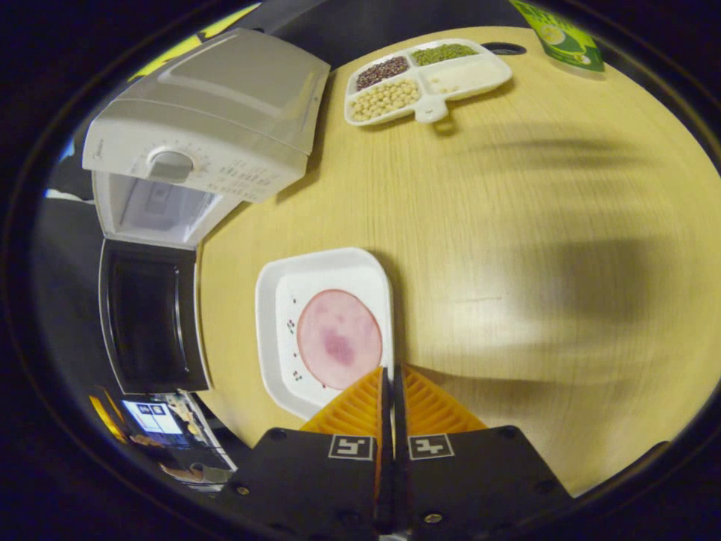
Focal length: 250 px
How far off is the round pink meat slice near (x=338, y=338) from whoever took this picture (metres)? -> The round pink meat slice near (x=338, y=338) sits about 0.170 m away.
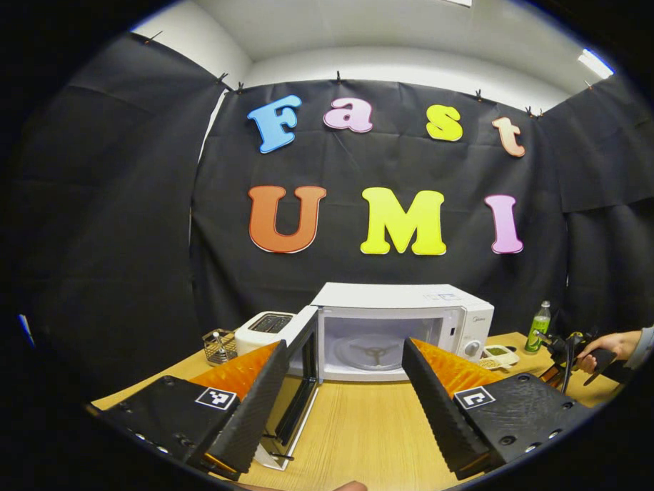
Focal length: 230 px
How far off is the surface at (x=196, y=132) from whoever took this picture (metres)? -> The surface at (x=196, y=132) sits about 0.768 m away.
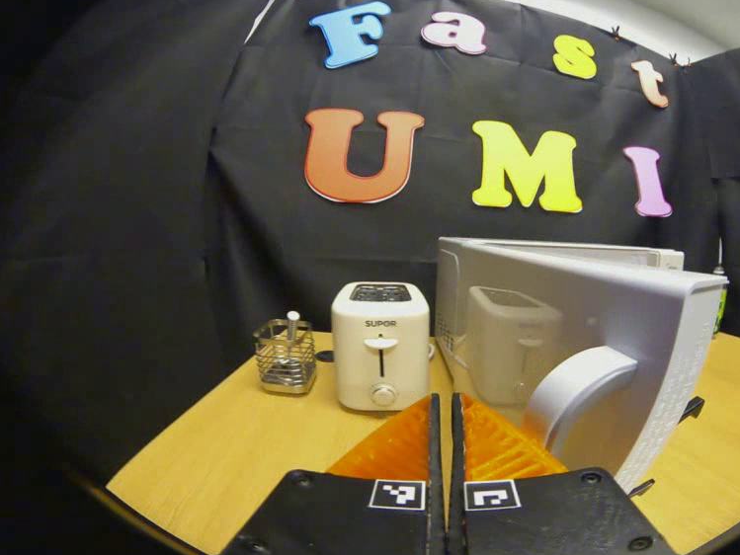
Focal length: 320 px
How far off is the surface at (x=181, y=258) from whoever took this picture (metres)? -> The surface at (x=181, y=258) sits about 0.661 m away.
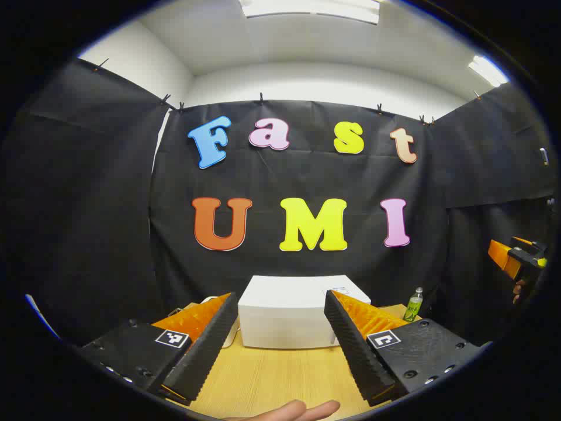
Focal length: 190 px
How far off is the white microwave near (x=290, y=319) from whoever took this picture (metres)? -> The white microwave near (x=290, y=319) sits about 0.439 m away.
